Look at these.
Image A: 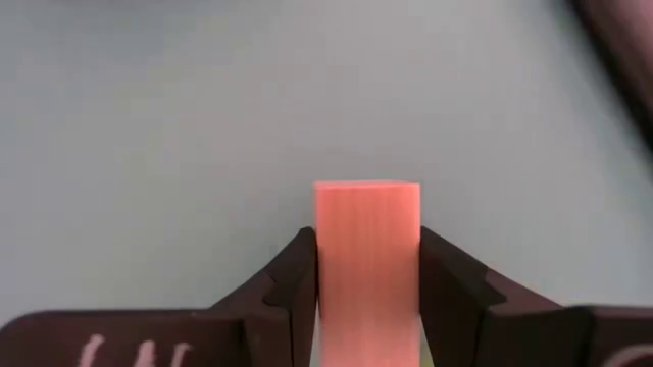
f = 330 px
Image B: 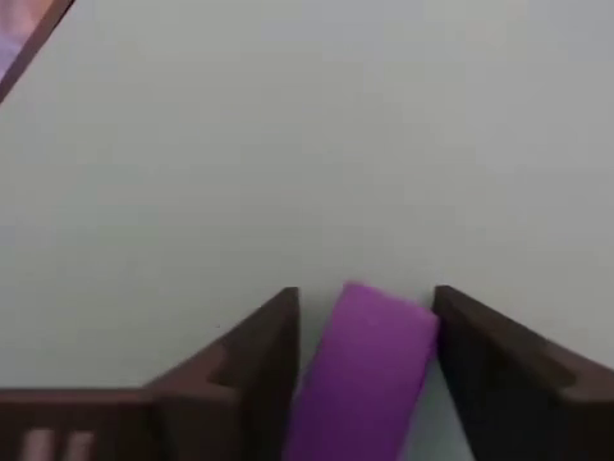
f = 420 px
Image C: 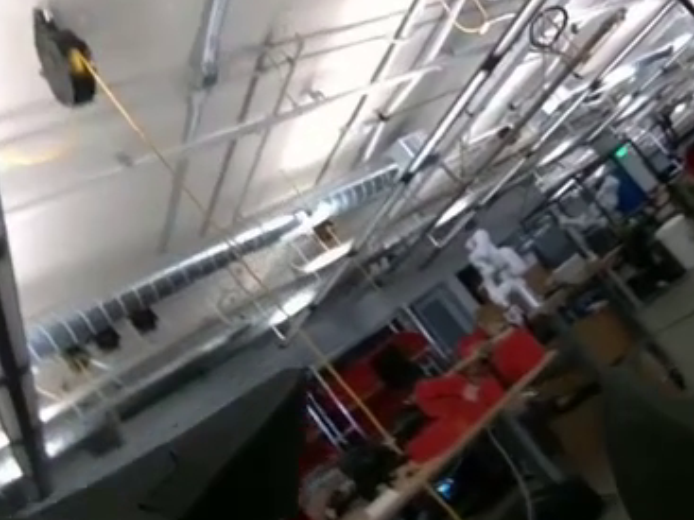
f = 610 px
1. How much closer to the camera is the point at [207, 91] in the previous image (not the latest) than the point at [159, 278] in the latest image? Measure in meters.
4.224 m
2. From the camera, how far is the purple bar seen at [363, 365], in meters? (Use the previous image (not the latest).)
0.085 m
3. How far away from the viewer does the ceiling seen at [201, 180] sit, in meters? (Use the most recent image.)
4.093 m
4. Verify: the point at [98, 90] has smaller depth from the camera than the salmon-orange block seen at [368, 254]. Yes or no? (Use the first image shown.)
no
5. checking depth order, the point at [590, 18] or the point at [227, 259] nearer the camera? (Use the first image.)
the point at [227, 259]
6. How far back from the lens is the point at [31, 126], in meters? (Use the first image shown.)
0.135 m
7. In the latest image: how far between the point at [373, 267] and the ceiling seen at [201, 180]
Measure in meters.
1.899 m
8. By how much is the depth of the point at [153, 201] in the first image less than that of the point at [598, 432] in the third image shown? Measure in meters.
3.363 m
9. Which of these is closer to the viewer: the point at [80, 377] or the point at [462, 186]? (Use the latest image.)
the point at [80, 377]
